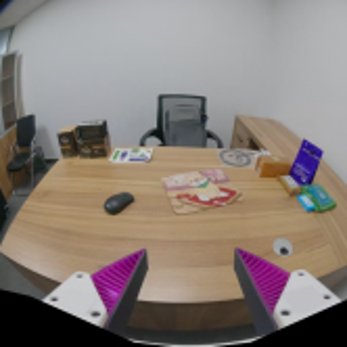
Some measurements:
Input: Of the two, the purple box at (306, 157) and the wooden worktop at (84, 239), which is closest to the camera?
Output: the wooden worktop
Input: Which one is less deep in the scene, the black office chair at (182, 120) or the mouse at (118, 203)?
Output: the mouse
Input: camera to the spot at (264, 97) distance pls
Output: 175.1 centimetres
Input: Compared with the spot at (231, 218), is the spot at (164, 70) closer to the camera? True or false?
Output: false
Input: What's the distance from my viewpoint to the spot at (247, 59)?
Output: 154.2 centimetres
Input: Of the spot at (55, 214) and the spot at (258, 164), which has the smaller depth?
Output: the spot at (55, 214)
Input: Checking: how far is the black office chair at (182, 120) from the purple box at (306, 157)?
Output: 100.5 centimetres
Input: Depth of the spot at (264, 46) from the viewer?
Output: 143.0 centimetres
